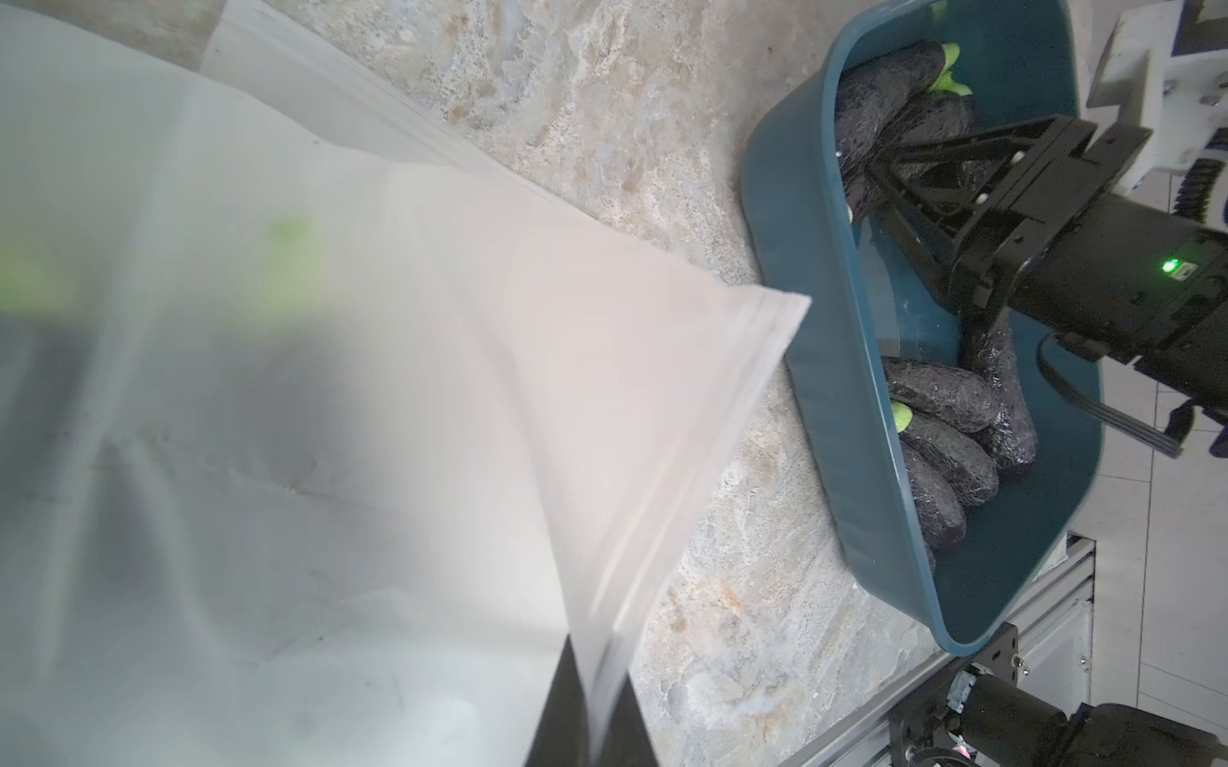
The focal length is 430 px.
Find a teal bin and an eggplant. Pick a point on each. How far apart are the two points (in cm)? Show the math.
Teal bin: at (974, 568), depth ≈ 31.7 cm
Eggplant: at (948, 392), depth ≈ 30.1 cm
Gap across the image ≈ 12.6 cm
Depth gap = 31.7 − 30.1 = 1.6 cm
Total distance = √(gap across the image² + depth gap²) = √(12.6² + 1.6²) = 12.7 cm
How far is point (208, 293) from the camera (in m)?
0.143
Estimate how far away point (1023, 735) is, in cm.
34.5
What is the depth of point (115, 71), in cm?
13.5
